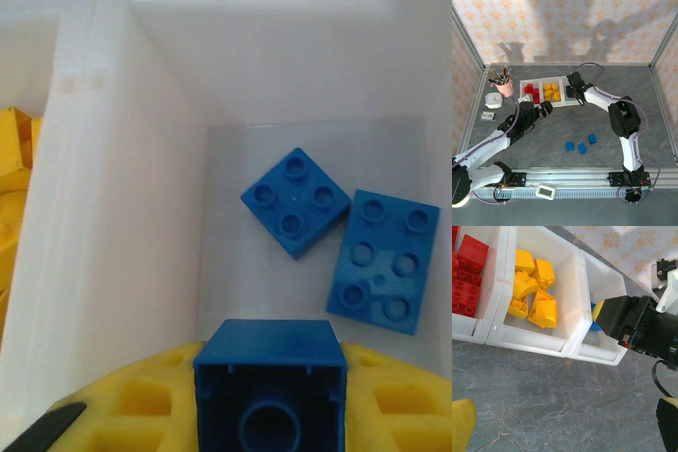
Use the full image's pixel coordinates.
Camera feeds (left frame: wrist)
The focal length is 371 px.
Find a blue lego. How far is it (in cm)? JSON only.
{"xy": [269, 369], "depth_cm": 7.3}
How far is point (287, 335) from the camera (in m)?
0.09
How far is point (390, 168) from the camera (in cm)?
16.1
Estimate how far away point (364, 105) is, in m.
0.15
